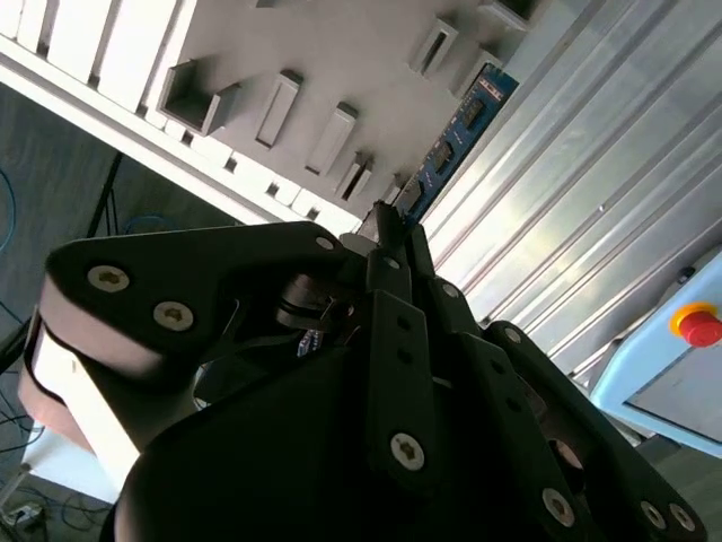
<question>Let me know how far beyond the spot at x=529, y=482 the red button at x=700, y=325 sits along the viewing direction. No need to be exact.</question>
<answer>Approx. 28 cm.</answer>
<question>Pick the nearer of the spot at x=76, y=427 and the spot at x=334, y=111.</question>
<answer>The spot at x=76, y=427.</answer>
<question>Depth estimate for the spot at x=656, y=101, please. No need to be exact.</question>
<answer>Approx. 32 cm.</answer>
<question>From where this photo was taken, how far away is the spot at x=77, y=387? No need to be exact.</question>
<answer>Approx. 7 cm.</answer>
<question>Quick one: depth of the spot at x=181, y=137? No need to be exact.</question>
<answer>Approx. 36 cm.</answer>
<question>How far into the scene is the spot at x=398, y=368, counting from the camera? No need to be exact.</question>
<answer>Approx. 8 cm.</answer>
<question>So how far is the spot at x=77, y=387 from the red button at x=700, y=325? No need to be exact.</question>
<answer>Approx. 43 cm.</answer>
